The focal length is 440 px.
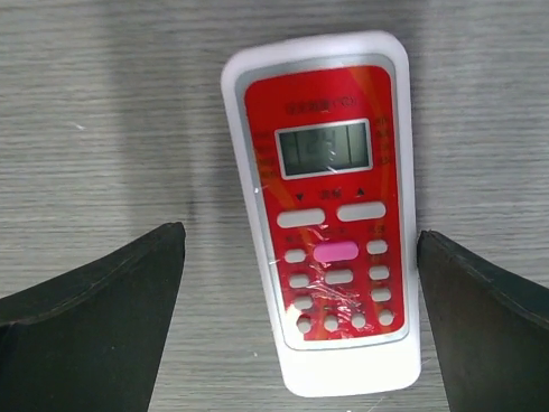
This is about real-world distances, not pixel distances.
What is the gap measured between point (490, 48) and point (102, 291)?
0.125 m

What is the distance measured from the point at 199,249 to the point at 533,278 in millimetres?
127

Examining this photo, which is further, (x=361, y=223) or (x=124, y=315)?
(x=361, y=223)

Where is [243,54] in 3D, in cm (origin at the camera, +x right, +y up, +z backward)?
(-0.9, 4.3, -12.3)

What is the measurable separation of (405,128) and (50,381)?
0.102m

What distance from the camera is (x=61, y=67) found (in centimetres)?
14.0

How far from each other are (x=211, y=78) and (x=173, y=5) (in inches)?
0.94

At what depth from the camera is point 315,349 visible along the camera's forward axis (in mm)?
162

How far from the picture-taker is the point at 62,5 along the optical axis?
0.132 m

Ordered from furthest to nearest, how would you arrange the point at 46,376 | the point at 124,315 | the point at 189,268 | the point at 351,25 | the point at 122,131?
1. the point at 189,268
2. the point at 122,131
3. the point at 351,25
4. the point at 124,315
5. the point at 46,376

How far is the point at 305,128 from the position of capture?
0.125 m

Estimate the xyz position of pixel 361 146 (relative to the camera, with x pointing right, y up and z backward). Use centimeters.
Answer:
(2.5, 1.7, -12.6)

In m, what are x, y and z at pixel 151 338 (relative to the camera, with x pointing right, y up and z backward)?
(-0.033, -0.036, -0.125)

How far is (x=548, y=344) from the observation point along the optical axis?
0.220 ft

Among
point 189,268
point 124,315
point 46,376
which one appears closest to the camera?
point 46,376

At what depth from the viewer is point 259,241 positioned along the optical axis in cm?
14.3

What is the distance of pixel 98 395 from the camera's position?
0.310 ft

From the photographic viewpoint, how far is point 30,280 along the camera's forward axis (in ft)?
0.581

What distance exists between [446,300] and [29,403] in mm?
95

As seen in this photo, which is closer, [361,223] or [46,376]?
[46,376]

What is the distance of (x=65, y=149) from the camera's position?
0.152 metres

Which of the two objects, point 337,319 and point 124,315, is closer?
point 124,315

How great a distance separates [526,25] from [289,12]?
0.234 feet
